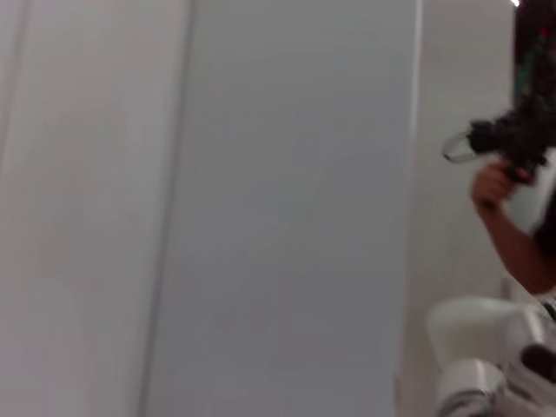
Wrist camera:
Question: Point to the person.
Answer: (514, 245)

